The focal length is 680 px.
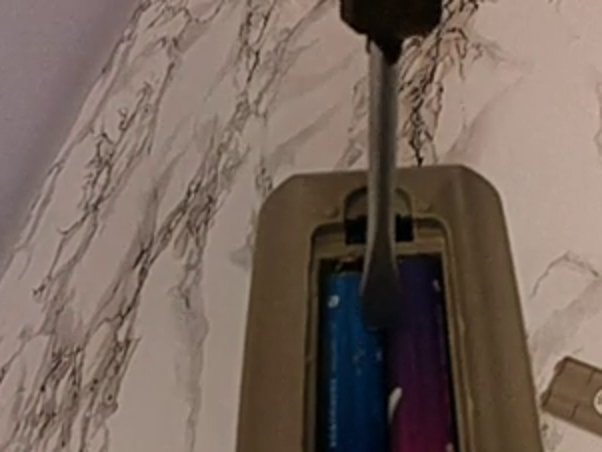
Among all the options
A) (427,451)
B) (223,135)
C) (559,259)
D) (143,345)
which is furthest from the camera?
(223,135)

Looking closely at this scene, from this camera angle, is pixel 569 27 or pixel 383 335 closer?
pixel 383 335

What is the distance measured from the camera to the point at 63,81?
0.64 m

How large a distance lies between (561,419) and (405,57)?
0.777ft

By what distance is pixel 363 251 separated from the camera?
0.12 metres

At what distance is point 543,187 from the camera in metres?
0.29

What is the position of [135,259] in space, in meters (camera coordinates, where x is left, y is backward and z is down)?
(0.111, -0.445, 0.021)

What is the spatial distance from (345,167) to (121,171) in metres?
0.22

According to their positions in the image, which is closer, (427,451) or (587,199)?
(427,451)

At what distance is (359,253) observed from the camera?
0.390 ft

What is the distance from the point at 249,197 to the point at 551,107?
0.603 feet

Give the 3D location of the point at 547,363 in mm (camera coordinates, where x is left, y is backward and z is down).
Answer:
(-98, -253, 54)

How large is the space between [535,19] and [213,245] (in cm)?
22.8

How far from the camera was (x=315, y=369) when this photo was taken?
0.10 m

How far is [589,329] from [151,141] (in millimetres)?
363

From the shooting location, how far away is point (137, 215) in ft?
1.55

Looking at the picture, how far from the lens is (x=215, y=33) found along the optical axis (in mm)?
540

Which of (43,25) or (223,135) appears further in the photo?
(43,25)

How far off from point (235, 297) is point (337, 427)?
27.8cm

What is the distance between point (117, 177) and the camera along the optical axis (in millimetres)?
514

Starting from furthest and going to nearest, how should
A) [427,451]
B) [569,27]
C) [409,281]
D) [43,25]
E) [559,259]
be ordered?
[43,25] → [569,27] → [559,259] → [409,281] → [427,451]

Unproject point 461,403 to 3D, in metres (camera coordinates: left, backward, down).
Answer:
(-0.024, -0.097, 0.026)

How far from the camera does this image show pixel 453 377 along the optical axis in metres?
0.10
